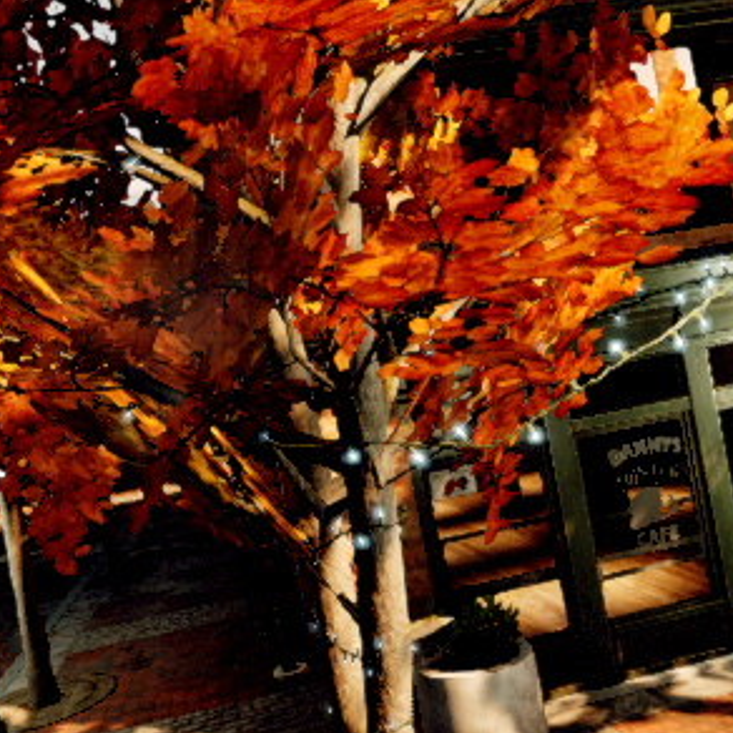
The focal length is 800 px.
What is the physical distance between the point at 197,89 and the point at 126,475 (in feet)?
149

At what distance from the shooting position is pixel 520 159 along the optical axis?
1.39 metres

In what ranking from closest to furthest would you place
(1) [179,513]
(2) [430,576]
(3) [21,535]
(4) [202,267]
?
(4) [202,267]
(1) [179,513]
(2) [430,576]
(3) [21,535]

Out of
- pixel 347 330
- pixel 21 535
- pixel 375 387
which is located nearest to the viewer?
pixel 347 330

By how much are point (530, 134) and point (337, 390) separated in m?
2.13

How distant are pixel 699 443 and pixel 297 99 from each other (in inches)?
288

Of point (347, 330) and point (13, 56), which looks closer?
point (13, 56)

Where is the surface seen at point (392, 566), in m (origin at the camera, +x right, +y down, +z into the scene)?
(0.11, 0.88, 3.51)

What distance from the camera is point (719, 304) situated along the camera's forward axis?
8.00m

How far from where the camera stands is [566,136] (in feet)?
12.7

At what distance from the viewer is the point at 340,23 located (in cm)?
143

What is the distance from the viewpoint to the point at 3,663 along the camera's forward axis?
1278 centimetres

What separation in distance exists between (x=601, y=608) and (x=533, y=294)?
21.3 ft

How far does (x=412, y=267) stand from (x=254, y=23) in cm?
64

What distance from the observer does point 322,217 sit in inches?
69.6

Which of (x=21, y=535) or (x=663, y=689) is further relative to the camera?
(x=21, y=535)

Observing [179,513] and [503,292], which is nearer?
[503,292]

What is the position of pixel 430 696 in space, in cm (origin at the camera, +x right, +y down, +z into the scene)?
(51, 269, 648)

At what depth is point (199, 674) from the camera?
10237 mm

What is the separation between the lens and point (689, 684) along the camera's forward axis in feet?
24.6

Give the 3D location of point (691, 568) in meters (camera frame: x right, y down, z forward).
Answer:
(4.36, 2.74, 10.94)

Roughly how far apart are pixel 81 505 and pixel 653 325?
6259mm

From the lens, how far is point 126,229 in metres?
9.67
